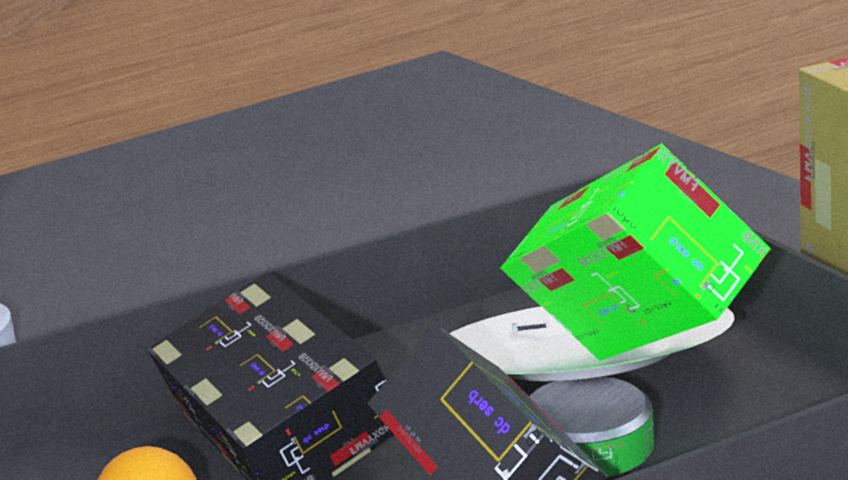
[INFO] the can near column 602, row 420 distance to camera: 1.2 meters
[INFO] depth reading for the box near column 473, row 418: 1.1 meters
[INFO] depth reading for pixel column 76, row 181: 1.8 meters
